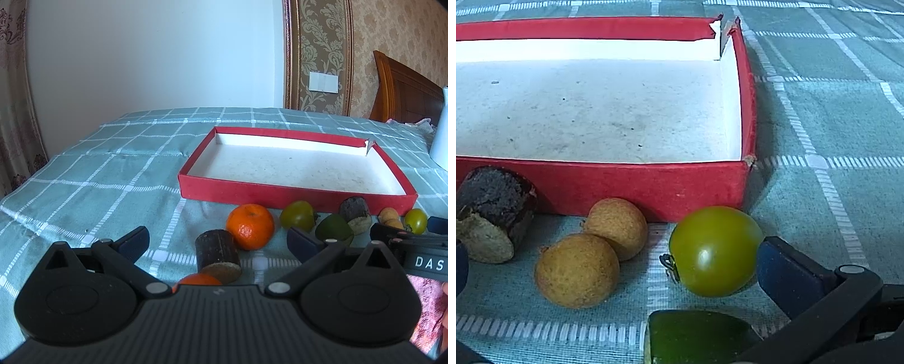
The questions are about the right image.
Tell me which of the empty red tray located at <497, 165> and point <679, 351> sits nearer to the lens. Tell me briefly.

Going with point <679, 351>.

What's the distance to point <754, 118> from the camera position, in inches? Tell me briefly.

Estimated at 8.3 inches.

Report the depth value at the green tomato located at <715, 250>. Report lengths in inches. Tell me briefly.

Close to 6.1 inches.

Please tell me the depth of point <625, 115> as seen from the camera. Report lengths in inches. Tell me briefly.

The camera is 10.7 inches from point <625, 115>.

